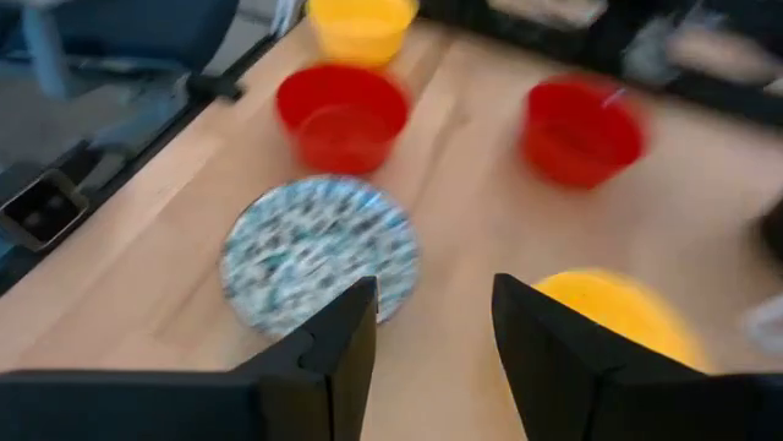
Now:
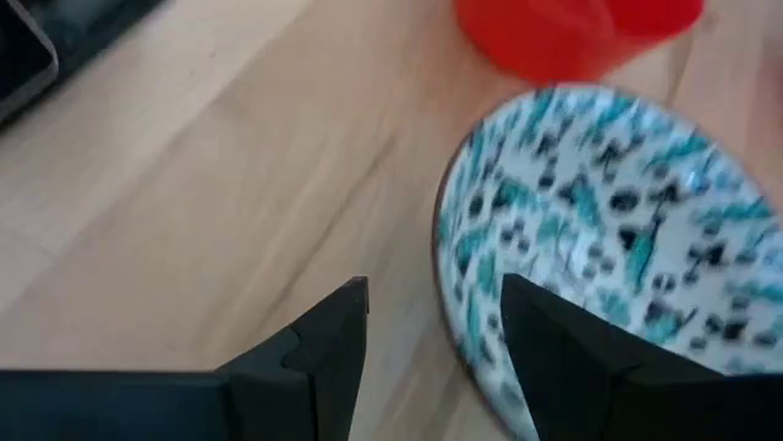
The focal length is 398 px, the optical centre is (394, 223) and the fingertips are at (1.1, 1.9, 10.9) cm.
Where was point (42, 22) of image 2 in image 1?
[80, 189]
